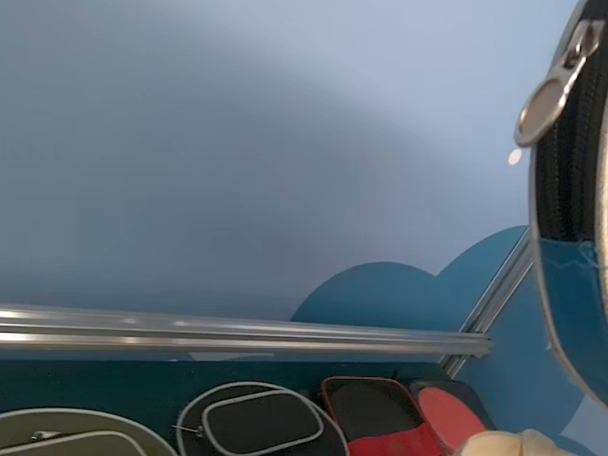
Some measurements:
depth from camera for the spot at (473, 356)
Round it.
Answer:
90 cm
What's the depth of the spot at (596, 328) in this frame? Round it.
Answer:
14 cm
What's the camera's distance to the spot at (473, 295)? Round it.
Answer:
90 cm
